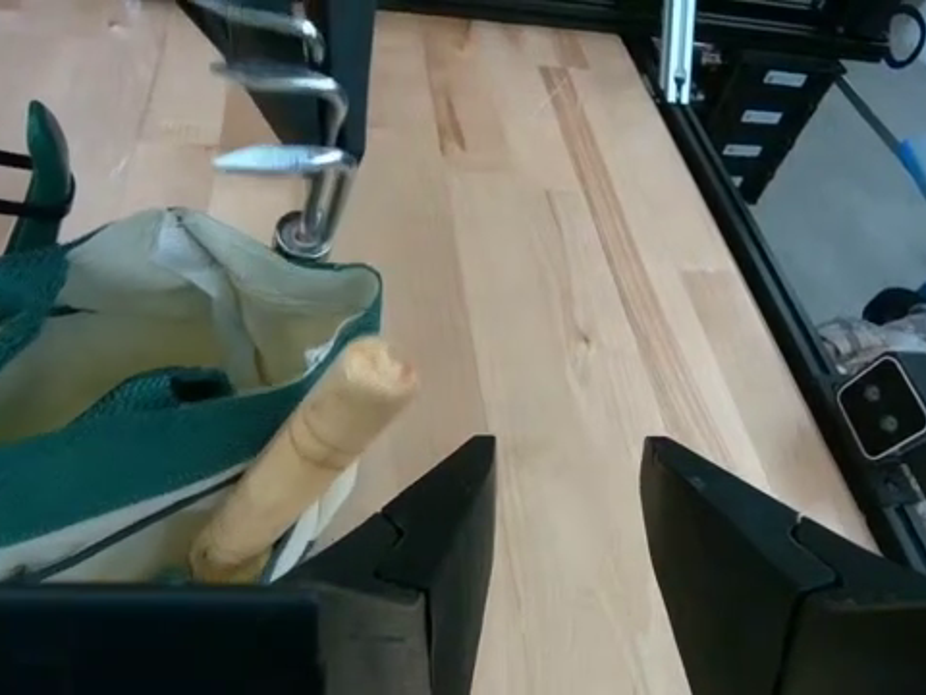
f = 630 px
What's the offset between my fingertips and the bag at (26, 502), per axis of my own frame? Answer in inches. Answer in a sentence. The hand-frame displacement from the fingertips to the bag is 4.2 inches to the left, 0.5 inches down and 0.3 inches forward.
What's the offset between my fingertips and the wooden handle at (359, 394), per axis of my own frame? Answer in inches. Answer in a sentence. The hand-frame displacement from the fingertips to the wooden handle is 1.5 inches to the left, 0.3 inches up and 0.5 inches forward.
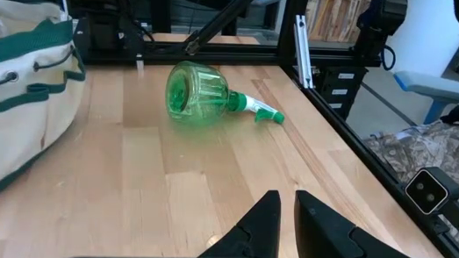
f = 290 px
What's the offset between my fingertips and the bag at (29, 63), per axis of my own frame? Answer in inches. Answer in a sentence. The hand-frame displacement from the fingertips to the bag at (29, 63) is 8.5 inches to the left, 1.8 inches up and 6.6 inches forward.
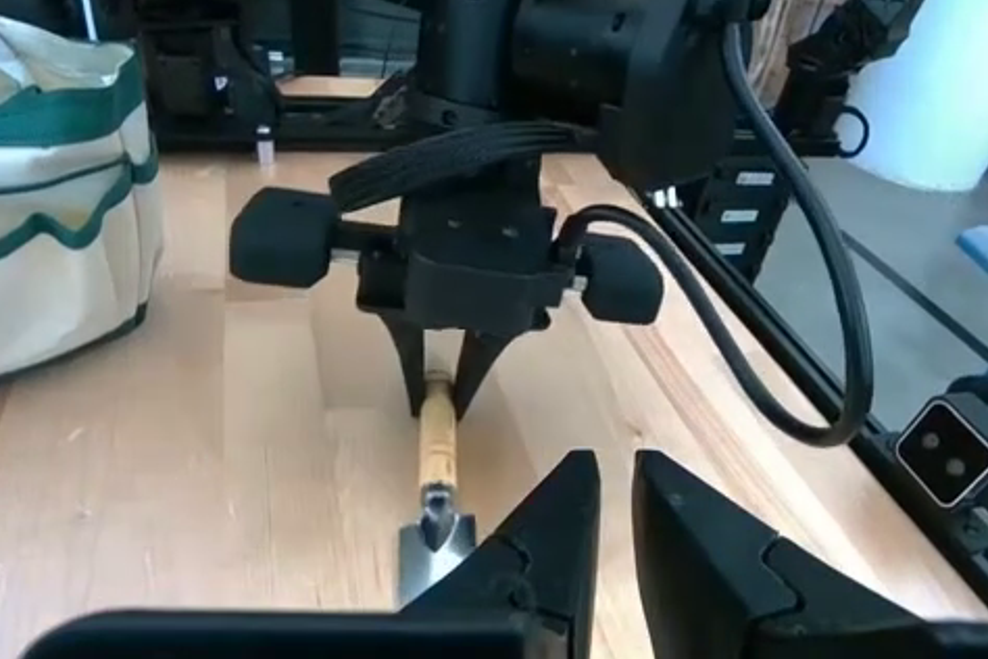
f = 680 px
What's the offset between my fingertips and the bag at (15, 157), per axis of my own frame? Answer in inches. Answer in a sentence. The hand-frame displacement from the fingertips to the bag at (15, 157) is 8.6 inches to the left, 1.6 inches up and 6.8 inches forward.
